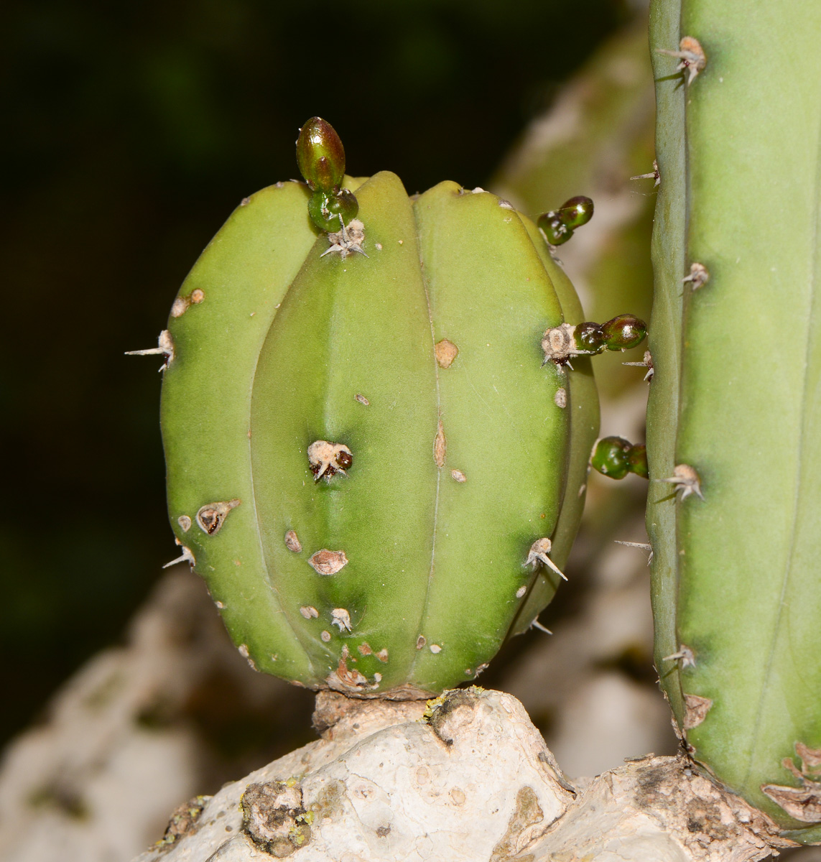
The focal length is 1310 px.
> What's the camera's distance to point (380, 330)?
7.3 in
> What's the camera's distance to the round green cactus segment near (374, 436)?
7.2 in
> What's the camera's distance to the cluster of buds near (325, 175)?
7.3 in
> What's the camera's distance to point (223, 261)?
7.9 in
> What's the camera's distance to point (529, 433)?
7.4 in
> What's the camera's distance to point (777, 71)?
6.7 in
